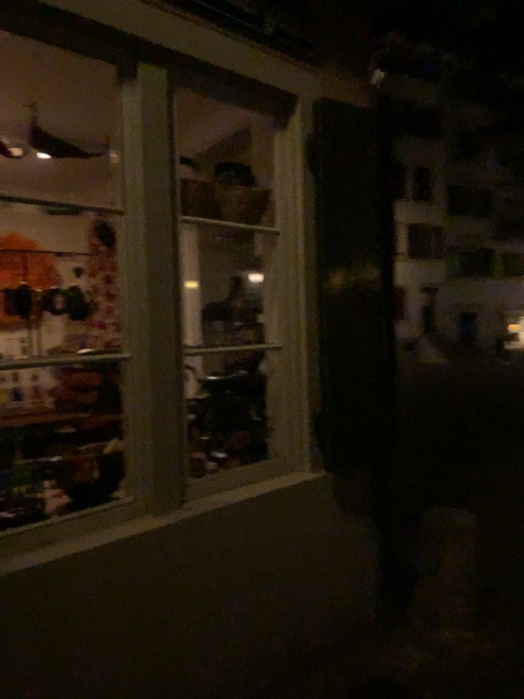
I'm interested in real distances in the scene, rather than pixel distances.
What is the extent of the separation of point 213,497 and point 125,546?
1.32 ft

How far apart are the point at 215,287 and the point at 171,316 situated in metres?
1.62

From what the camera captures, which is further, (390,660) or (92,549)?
(390,660)

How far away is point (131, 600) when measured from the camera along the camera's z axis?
180cm

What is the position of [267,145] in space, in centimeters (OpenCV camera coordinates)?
(3, -99, 294)

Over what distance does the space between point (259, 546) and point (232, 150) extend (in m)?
2.23

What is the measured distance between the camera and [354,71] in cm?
266

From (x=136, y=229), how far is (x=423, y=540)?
6.26ft

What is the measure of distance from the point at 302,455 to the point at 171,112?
4.63 feet

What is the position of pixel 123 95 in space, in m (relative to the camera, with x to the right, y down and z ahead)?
(-0.46, -0.82, 1.96)

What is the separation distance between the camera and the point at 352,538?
2586mm

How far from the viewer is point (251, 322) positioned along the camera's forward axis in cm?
263

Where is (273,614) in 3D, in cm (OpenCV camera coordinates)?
(5, 105, 225)

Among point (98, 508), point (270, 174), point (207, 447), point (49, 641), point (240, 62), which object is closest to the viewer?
point (49, 641)

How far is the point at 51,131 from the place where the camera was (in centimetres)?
317

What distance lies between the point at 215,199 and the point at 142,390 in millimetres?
809

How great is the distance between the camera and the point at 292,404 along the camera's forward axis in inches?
95.5

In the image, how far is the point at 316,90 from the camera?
2.44 meters

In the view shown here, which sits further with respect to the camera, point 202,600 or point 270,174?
point 270,174

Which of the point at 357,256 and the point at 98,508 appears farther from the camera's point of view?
the point at 357,256

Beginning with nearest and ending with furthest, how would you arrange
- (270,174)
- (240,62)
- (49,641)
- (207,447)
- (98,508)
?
(49,641) → (98,508) → (240,62) → (207,447) → (270,174)

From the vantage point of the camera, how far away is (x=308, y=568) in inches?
94.1

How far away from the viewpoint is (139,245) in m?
1.94
